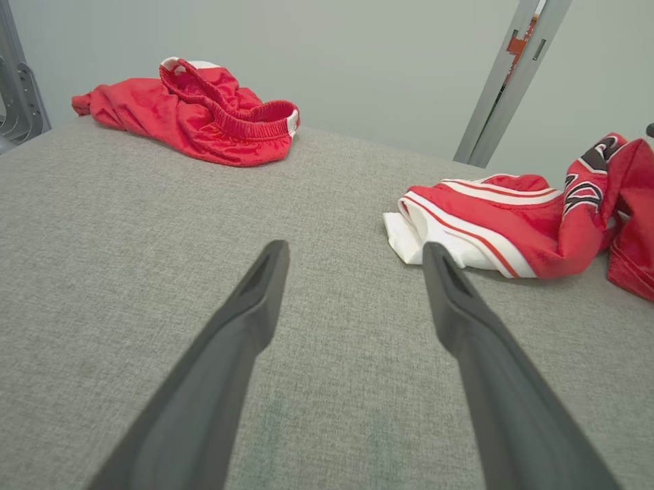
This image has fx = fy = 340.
Please determine how far apart point (394, 128) and point (227, 60) are. Answer in centimeters. Format: JSON
=> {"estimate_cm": 35.6}
Does point (227, 60) fall at a range of less than 130 cm from the camera? Format: JSON
=> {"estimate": true}
From the camera's point of view, how much farther is point (489, 236) than point (256, 307) in centimeters? Format: JSON
=> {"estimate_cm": 14.3}
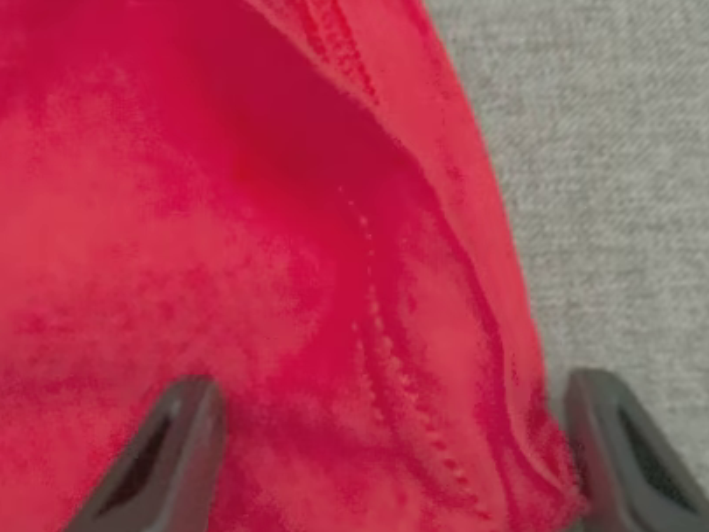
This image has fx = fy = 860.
Please determine how far apart point (321, 49) and point (286, 357) are. Answer in centimeters. Format: JSON
=> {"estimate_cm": 4.2}
Does point (282, 102) fall at a range of less than 8 cm from the camera? Format: JSON
=> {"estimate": false}
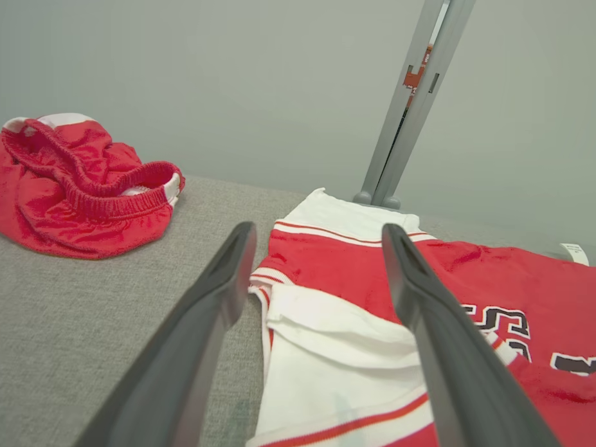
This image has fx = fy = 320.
Please determine how far apart point (13, 40) and point (249, 383) are. Answer in centimeters. Format: JSON
=> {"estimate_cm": 69.2}
Does point (556, 29) fall at a range of less than 40 cm from the camera? Format: JSON
=> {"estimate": false}
